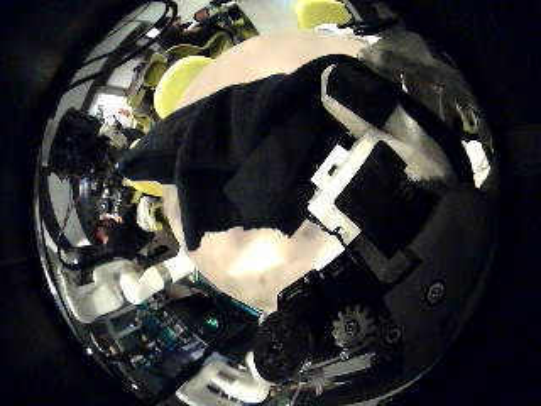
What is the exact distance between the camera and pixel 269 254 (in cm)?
27.5

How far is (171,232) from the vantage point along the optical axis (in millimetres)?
1504

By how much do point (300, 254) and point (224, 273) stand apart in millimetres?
237

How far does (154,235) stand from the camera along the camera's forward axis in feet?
3.596

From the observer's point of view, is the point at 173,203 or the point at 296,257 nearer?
the point at 296,257

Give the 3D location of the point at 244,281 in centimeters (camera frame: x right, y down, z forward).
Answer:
(-6.0, 22.4, 30.8)

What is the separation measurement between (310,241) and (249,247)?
0.469 ft

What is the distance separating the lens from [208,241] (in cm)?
34.5

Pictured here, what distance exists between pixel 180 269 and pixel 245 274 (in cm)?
32.2

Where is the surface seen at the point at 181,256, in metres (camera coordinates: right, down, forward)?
(-0.366, 0.245, 0.459)

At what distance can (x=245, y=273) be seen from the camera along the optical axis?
304 mm

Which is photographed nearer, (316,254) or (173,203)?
(316,254)

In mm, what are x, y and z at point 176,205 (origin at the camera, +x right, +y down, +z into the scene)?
(-320, 21, 395)

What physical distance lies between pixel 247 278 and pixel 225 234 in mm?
132

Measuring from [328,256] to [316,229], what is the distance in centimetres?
6.3

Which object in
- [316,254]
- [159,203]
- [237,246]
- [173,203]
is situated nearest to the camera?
[316,254]

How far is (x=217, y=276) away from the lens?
0.347 meters

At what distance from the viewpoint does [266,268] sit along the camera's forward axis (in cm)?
28.1

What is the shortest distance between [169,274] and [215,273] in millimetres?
212

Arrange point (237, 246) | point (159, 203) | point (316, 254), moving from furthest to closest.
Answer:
point (159, 203) > point (237, 246) > point (316, 254)

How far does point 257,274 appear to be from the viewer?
29.1cm

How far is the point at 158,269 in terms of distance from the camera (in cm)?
33.9

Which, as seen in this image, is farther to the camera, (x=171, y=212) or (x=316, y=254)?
(x=171, y=212)
